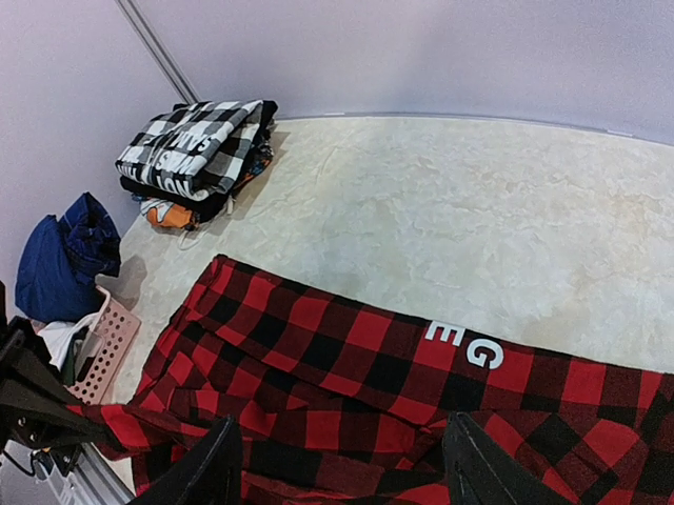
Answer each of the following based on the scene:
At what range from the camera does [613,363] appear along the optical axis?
0.26 meters

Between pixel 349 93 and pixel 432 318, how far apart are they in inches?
17.87

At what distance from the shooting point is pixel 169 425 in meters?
0.17

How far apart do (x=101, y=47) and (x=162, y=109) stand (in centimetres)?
22.8

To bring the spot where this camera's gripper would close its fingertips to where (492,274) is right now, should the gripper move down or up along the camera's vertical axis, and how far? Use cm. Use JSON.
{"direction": "up", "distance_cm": 2.8}

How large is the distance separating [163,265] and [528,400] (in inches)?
22.61

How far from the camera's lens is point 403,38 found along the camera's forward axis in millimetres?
482

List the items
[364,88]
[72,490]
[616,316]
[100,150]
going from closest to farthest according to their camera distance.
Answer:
[616,316]
[72,490]
[364,88]
[100,150]

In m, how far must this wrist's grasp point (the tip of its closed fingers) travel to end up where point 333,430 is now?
0.26

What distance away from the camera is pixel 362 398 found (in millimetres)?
319

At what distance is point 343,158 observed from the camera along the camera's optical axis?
57.0cm

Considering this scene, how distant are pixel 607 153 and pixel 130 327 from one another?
761mm

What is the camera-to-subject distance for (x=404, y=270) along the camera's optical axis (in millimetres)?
410

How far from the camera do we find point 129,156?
0.60 meters

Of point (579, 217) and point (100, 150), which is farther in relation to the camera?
point (100, 150)

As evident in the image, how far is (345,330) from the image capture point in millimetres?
380

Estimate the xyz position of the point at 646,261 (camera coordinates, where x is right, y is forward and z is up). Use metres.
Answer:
(0.345, 0.300, -0.011)

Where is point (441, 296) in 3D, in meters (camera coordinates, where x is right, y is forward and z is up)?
(0.111, 0.375, -0.048)

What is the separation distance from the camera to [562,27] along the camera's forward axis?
13.73 inches

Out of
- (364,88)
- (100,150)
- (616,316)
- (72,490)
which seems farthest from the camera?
(100,150)

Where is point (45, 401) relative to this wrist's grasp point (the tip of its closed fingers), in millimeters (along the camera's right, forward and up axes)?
(-184, 65, -41)

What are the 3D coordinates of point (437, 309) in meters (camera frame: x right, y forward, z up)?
(0.105, 0.368, -0.062)

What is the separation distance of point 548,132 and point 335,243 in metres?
0.36

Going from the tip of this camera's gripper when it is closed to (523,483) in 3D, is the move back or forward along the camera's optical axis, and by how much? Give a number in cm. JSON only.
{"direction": "back", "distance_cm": 3.8}

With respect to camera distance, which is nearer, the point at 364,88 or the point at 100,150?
the point at 364,88

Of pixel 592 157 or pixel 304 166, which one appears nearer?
pixel 592 157
